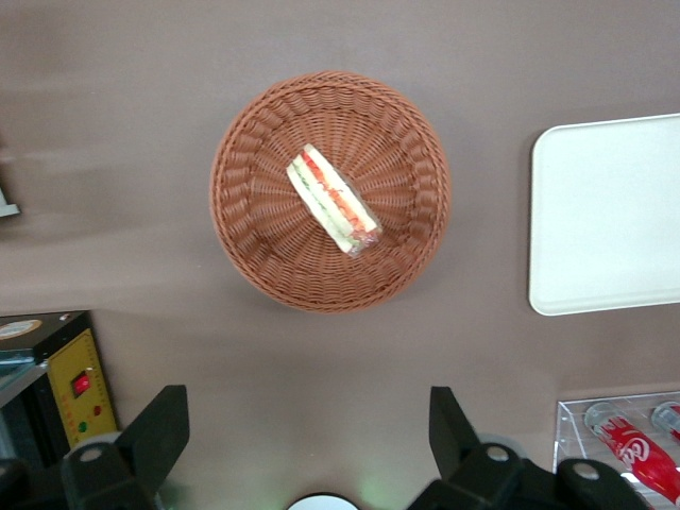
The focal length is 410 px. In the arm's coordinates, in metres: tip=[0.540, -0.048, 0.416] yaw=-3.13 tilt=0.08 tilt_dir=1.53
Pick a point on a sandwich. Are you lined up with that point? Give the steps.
Sandwich: pixel (333, 201)
Going straight down, the gripper lands at: (333, 224)
Offset right in the image ≈ 0.002 m
Offset up in the image ≈ 0.043 m
Image right, in the arm's axes = (cos(yaw), sin(yaw)) = (cos(-3.13), sin(-3.13)) = (-1.000, -0.012)
Image up, in the arm's axes = (-sin(yaw), cos(yaw)) = (0.012, -1.000)
Move = offset right × image right + offset up × image up = 0.002 × (-1.000, -0.012) + 0.043 × (0.012, -1.000) = (-0.001, -0.043) m
New position = tip + move = (0.540, -0.048) + (-0.001, -0.043) = (0.539, -0.091) m
Distance to move = √((-0.001)² + (-0.043)²) = 0.043 m
Lined up (within 0.02 m)? 0.043 ≥ 0.02, so no
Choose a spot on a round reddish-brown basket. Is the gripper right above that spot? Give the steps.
Round reddish-brown basket: pixel (255, 235)
Going straight down, the gripper lands at: (333, 224)
Offset right in the image ≈ -0.104 m
Offset up in the image ≈ -0.010 m
Image right, in the arm's axes = (cos(yaw), sin(yaw)) = (cos(-3.13), sin(-3.13)) = (-1.000, -0.012)
Image up, in the arm's axes = (-sin(yaw), cos(yaw)) = (0.012, -1.000)
Move = offset right × image right + offset up × image up = -0.104 × (-1.000, -0.012) + (-0.010) × (0.012, -1.000) = (0.104, 0.011) m
New position = tip + move = (0.540, -0.048) + (0.104, 0.011) = (0.644, -0.037) m
Distance to move = √(0.104² + 0.011²) = 0.105 m
Lined up (within 0.02 m)? 0.105 ≥ 0.02, so no
